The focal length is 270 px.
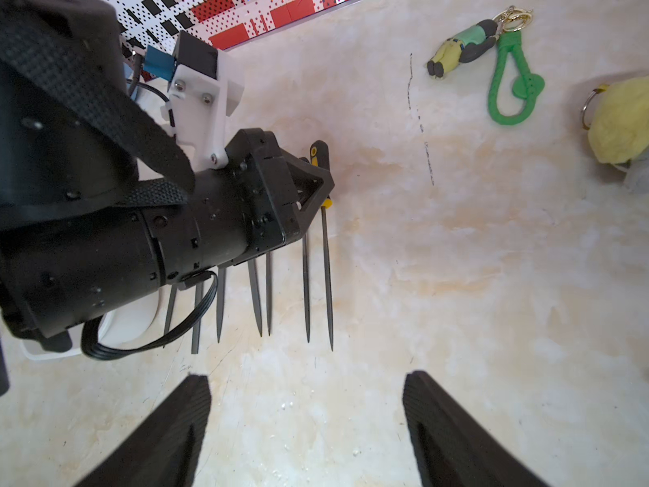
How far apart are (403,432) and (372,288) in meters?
0.104

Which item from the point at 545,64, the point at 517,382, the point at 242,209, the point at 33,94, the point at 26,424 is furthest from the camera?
the point at 26,424

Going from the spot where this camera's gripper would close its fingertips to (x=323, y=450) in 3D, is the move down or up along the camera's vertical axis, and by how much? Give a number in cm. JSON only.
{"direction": "down", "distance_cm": 11.0}

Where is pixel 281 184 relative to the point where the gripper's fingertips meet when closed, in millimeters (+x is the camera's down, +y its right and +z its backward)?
(-81, -18, -60)

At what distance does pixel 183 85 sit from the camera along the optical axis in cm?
16.9

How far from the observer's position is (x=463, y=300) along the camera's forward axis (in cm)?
22.7

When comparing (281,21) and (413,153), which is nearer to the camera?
(413,153)

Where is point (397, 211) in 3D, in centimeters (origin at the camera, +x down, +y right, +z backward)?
(-2.8, 6.7, -26.1)

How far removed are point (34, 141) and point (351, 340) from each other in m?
0.229

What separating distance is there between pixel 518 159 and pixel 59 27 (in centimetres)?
29.0

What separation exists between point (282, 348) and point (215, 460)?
11.5 cm

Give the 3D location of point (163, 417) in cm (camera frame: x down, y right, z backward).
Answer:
(4.3, -4.2, -6.9)

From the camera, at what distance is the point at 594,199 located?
0.716 feet

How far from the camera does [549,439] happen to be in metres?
0.192

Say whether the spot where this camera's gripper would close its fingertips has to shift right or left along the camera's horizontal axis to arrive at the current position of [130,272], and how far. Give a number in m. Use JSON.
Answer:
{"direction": "left", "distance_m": 0.082}

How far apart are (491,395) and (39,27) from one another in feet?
0.926

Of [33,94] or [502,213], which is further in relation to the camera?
[502,213]

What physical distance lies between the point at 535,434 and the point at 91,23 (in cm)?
29.7

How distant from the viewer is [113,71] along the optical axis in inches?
3.21

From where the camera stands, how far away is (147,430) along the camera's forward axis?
64mm

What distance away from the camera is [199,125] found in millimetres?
177

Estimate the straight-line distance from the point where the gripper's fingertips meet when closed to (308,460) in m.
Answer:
0.179

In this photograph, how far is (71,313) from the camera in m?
0.105

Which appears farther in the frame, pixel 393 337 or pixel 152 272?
pixel 393 337

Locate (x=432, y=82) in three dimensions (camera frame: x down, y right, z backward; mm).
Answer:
(-152, 108, -284)

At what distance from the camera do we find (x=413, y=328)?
23.2 cm

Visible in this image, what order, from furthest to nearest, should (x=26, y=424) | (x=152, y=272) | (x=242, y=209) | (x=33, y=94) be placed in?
(x=26, y=424), (x=242, y=209), (x=152, y=272), (x=33, y=94)
